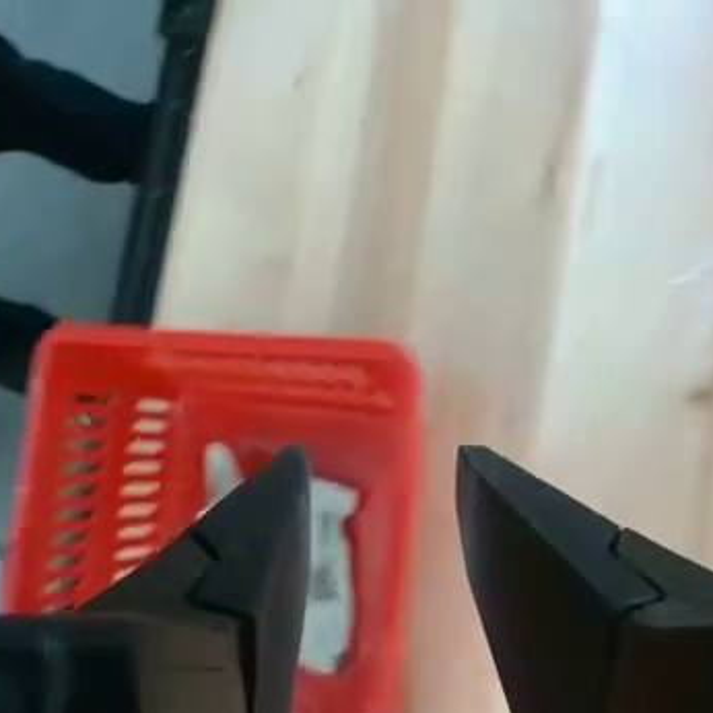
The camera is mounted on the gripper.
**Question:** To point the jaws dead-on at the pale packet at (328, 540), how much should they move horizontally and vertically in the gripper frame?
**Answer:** Left 0.5in, then down 2.6in.

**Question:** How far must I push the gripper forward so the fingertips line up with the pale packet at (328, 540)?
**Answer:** 3.0in.

